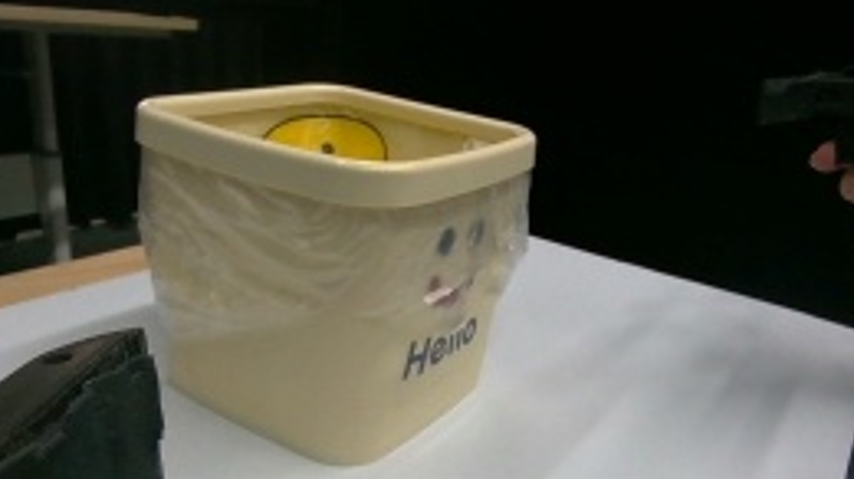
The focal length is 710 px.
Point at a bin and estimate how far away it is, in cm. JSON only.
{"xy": [333, 211], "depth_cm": 28.5}
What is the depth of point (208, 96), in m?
0.375
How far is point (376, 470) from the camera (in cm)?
34.0
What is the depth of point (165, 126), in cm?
31.7
